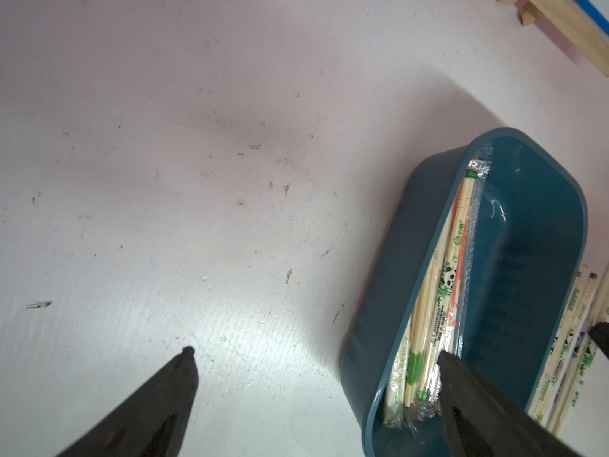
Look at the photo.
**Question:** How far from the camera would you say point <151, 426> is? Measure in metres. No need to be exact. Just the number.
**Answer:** 0.07

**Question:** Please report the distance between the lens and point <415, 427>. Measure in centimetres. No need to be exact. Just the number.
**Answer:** 23

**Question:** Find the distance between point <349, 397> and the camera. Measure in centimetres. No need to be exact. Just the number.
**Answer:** 19

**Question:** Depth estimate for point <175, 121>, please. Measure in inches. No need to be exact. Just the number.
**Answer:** 6

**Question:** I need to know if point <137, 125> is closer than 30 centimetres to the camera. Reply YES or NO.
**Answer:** YES

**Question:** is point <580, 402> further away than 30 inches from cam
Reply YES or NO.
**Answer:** NO

